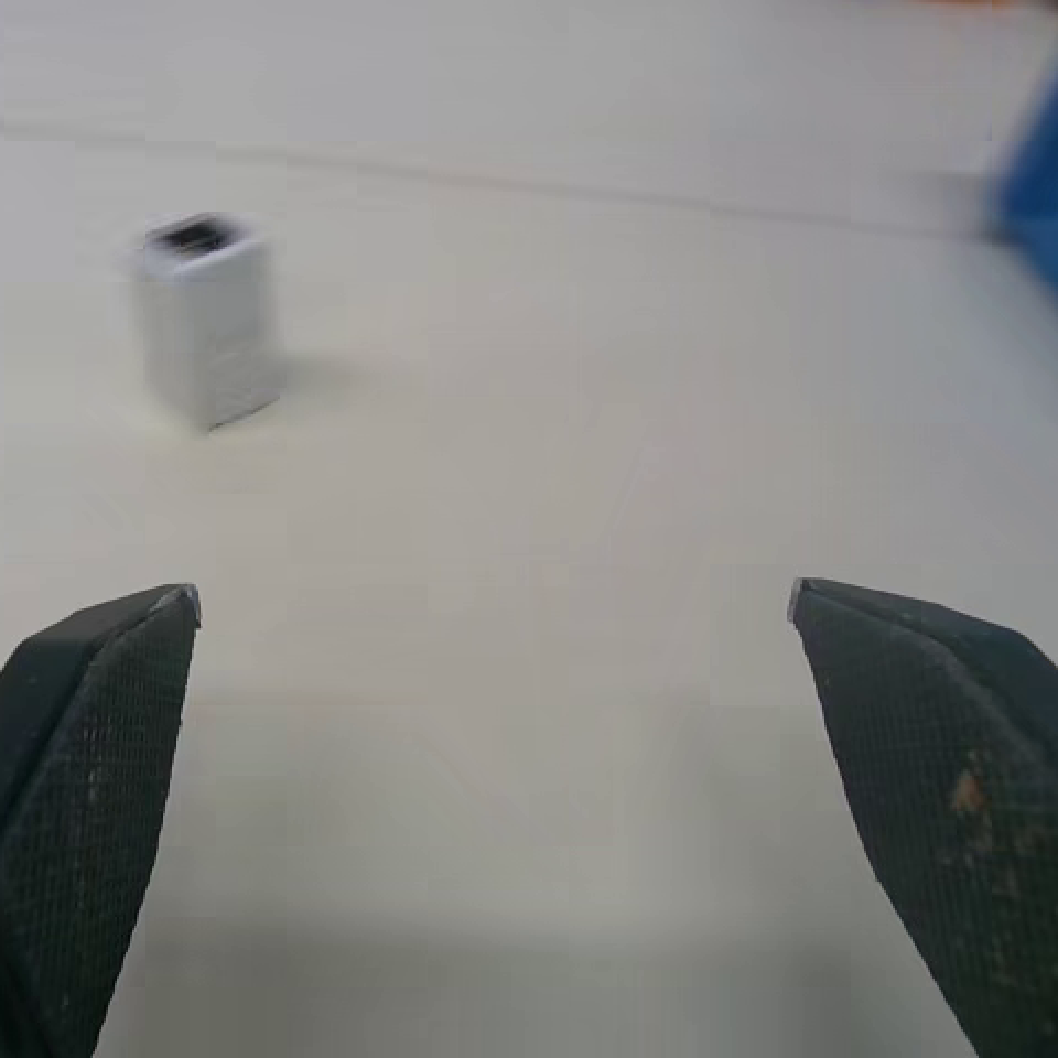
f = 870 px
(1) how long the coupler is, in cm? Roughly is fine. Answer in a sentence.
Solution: The span of the coupler along its longest direction is 4 centimetres.
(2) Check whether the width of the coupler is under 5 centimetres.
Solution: yes
